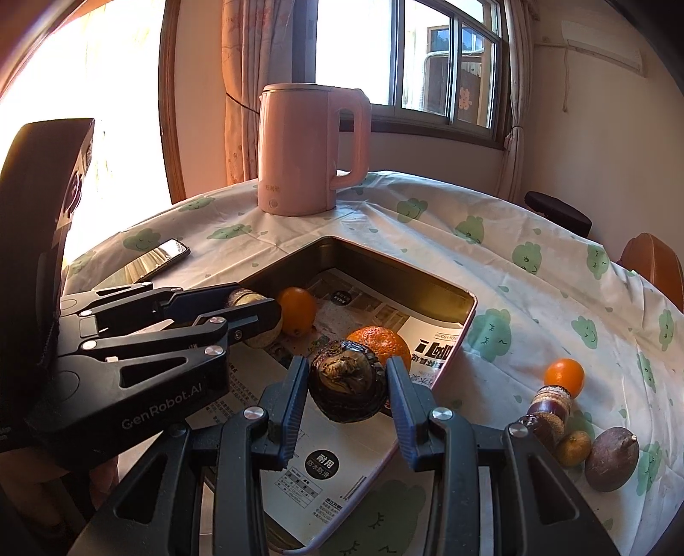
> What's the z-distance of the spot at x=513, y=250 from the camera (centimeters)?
30.2 centimeters
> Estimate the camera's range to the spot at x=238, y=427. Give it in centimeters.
6.9 centimeters
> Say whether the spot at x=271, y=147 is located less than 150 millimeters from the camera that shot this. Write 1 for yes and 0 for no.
0
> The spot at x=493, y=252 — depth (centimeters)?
30.6 centimeters
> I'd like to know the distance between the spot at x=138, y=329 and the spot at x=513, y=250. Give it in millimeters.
405 millimeters
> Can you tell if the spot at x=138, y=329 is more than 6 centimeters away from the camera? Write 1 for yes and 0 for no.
1
